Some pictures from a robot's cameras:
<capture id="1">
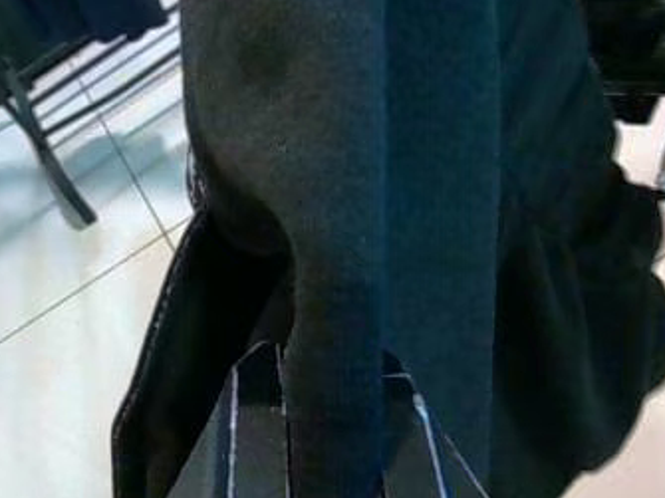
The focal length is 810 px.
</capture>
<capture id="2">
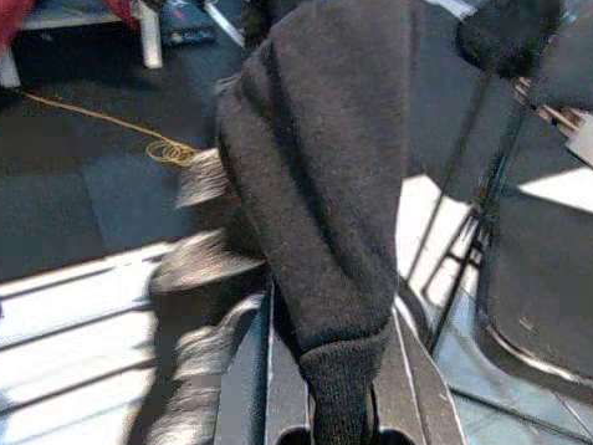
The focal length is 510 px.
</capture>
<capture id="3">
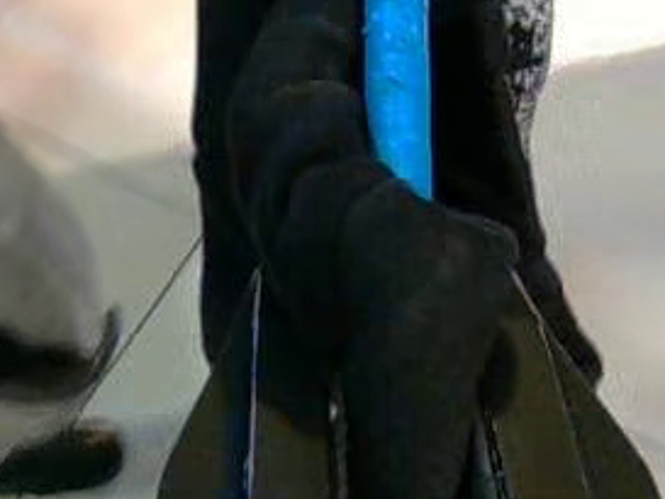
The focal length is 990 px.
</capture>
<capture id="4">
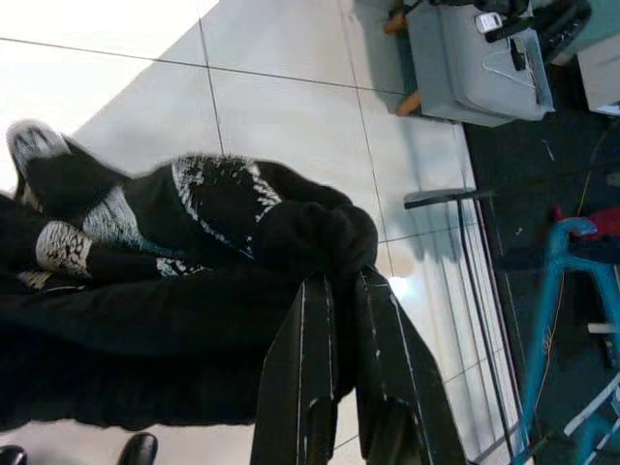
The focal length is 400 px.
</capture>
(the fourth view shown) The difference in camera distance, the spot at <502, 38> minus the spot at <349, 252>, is 40 inches.
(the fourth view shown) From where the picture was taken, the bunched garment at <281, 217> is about 5 inches away.
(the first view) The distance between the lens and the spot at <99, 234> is 54 inches.
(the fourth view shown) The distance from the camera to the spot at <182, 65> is 35 inches.
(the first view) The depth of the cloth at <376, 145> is 4 inches.
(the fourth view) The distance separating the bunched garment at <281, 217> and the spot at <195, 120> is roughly 34 inches.
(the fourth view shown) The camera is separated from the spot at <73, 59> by 31 inches.
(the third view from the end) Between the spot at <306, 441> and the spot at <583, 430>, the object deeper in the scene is the spot at <583, 430>.
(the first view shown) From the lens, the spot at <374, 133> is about 4 inches away.
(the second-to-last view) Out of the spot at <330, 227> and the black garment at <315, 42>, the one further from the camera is the black garment at <315, 42>.
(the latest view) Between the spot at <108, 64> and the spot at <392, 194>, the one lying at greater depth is the spot at <392, 194>.
